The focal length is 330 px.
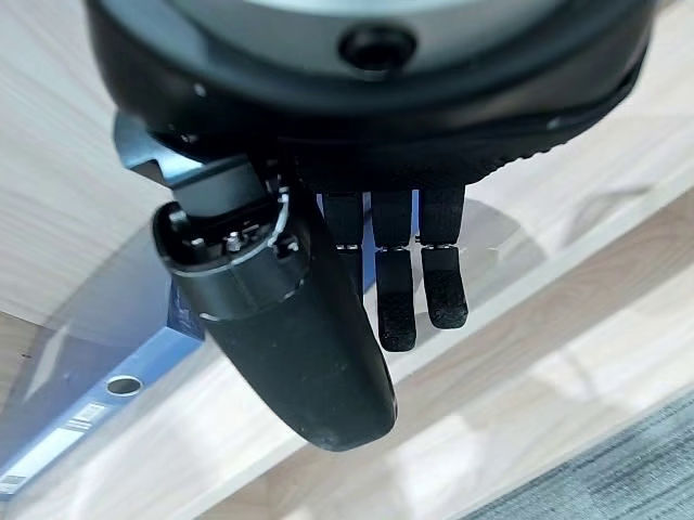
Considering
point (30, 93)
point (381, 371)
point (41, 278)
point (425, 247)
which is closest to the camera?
point (381, 371)

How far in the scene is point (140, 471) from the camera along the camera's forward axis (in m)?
0.245

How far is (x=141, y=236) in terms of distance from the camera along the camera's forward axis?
406 mm

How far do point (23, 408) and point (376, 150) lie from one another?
18.01 inches

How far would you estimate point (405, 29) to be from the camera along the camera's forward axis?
44mm

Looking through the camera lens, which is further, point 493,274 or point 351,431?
point 493,274

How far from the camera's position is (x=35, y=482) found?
29.9cm

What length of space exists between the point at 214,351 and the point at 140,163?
0.737 ft

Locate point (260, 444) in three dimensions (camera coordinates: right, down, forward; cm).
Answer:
(-5.0, 10.4, 19.6)

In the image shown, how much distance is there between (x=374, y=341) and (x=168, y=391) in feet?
0.819

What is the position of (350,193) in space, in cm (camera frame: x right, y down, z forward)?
(0.2, -2.9, 12.5)

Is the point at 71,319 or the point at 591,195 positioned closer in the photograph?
the point at 591,195

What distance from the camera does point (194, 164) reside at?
0.058 metres

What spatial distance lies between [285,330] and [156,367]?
9.87 inches

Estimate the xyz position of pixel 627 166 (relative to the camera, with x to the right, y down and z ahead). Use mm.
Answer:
(132, -49, 154)

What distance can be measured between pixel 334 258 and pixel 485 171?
0.040 metres

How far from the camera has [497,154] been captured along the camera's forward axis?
63 millimetres

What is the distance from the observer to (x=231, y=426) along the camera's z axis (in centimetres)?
21.7

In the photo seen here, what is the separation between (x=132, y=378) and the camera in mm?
261

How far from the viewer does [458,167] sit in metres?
0.069

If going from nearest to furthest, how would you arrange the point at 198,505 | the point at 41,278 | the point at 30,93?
the point at 198,505
the point at 30,93
the point at 41,278

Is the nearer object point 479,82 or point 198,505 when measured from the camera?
point 479,82

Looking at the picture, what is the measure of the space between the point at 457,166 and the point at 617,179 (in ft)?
0.446
